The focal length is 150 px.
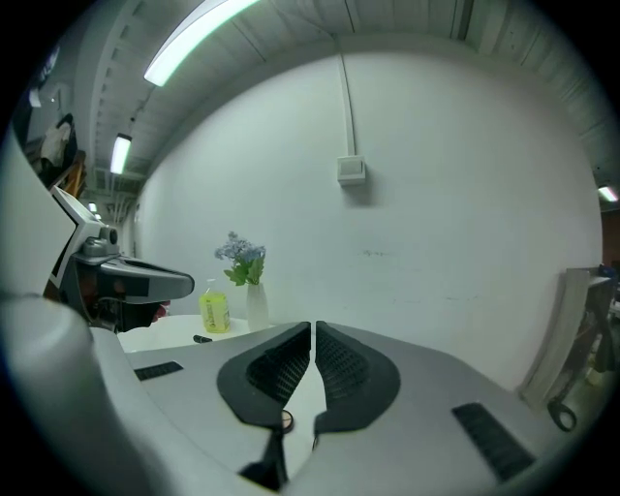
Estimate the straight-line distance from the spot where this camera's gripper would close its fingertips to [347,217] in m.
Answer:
0.42

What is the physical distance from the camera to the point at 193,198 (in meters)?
0.81

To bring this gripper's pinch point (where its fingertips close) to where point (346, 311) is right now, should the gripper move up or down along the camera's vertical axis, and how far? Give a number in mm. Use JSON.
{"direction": "down", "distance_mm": 150}

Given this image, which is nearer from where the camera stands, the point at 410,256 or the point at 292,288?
the point at 410,256

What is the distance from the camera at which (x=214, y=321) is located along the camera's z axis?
45.8 cm

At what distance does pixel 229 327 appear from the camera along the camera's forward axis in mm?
510

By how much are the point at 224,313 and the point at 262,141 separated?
779 mm

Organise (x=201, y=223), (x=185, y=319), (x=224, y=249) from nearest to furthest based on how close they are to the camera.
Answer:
(x=224, y=249)
(x=185, y=319)
(x=201, y=223)

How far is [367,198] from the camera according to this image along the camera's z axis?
0.45 m

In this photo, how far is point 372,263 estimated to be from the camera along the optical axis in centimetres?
45.1

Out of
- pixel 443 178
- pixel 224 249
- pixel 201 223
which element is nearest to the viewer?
pixel 224 249

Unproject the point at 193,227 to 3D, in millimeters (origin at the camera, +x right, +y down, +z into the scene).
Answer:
(-811, -170, 805)

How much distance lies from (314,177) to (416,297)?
540 millimetres

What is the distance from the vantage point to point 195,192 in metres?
0.80

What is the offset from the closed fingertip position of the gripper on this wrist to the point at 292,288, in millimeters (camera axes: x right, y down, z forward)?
(-82, 83, 445)

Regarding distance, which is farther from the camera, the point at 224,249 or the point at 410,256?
the point at 410,256

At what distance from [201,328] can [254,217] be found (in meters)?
0.52

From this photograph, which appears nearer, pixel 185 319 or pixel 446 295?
pixel 446 295

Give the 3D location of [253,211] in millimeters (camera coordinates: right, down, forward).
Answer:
(-274, -181, 608)

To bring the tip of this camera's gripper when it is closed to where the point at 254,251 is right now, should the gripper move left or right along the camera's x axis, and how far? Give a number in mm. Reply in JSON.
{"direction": "left", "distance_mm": 166}

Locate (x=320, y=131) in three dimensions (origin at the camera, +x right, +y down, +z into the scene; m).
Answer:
(0.019, -0.487, 0.490)

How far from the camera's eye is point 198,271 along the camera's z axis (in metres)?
0.79

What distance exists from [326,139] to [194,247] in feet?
3.21

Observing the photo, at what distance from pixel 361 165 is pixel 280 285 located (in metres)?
0.52

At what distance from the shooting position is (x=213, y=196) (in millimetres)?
717

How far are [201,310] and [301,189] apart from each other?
0.60m

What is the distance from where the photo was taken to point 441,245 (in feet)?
1.23
